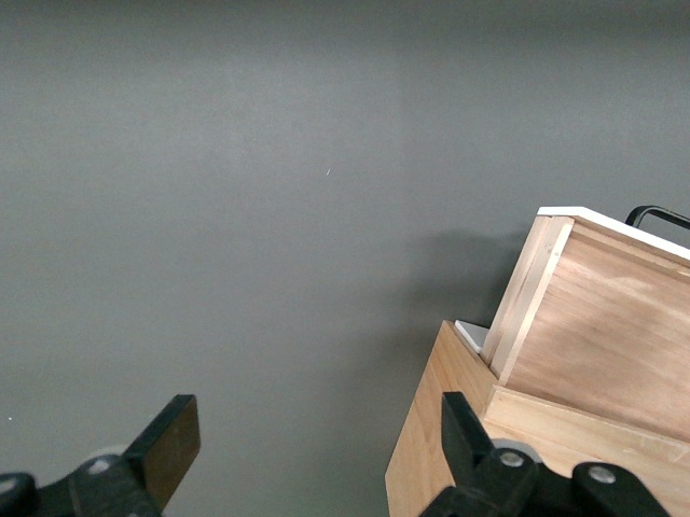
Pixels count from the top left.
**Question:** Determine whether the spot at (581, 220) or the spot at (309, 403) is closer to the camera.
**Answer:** the spot at (581, 220)

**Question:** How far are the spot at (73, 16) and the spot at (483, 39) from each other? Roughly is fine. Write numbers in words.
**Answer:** fifty-one centimetres

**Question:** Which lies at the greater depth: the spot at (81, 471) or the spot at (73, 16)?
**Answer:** the spot at (73, 16)

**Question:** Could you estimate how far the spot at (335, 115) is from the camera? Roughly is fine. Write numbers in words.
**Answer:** fifty-three centimetres

